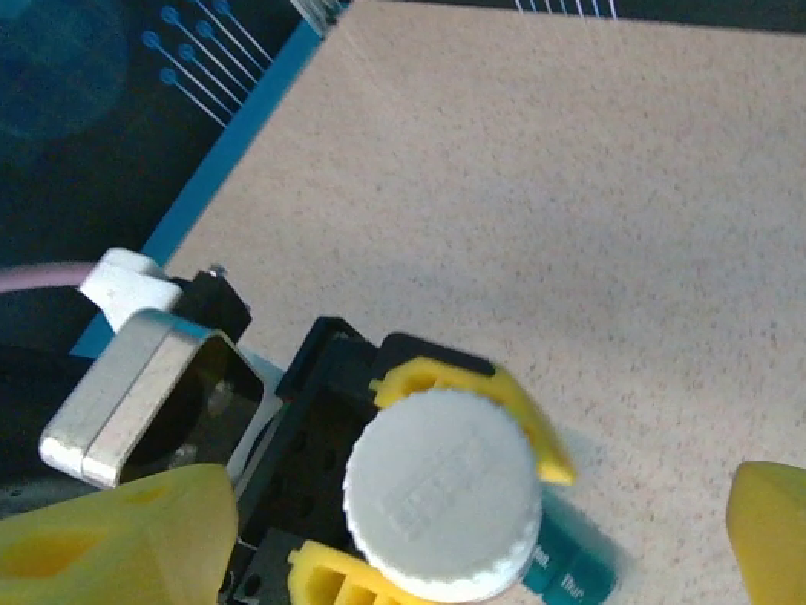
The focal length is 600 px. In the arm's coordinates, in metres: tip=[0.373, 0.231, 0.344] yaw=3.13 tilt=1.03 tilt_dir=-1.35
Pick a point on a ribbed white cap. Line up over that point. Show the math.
Ribbed white cap: at (439, 495)
Where the gripper would land: (534, 518)
Offset right in the image ~ -0.018 m
Offset up in the image ~ 0.005 m
Image right, in the arm's axes = (cos(yaw), sin(yaw)) = (cos(3.13), sin(3.13)) = (-1.000, 0.012)
Image up, in the arm's axes = (-sin(yaw), cos(yaw)) = (-0.012, -1.000)
Move = offset right * image right + offset up * image up = -0.018 * (-1.000, 0.012) + 0.005 * (-0.012, -1.000) = (0.018, -0.005) m
Target = tip + move = (0.373, 0.231) + (0.018, -0.005) = (0.391, 0.226) m
Distance to move = sqrt(0.018**2 + (-0.005)**2) = 0.019 m
Lined up before moving (within 0.02 m)? 0.019 < 0.02, so yes
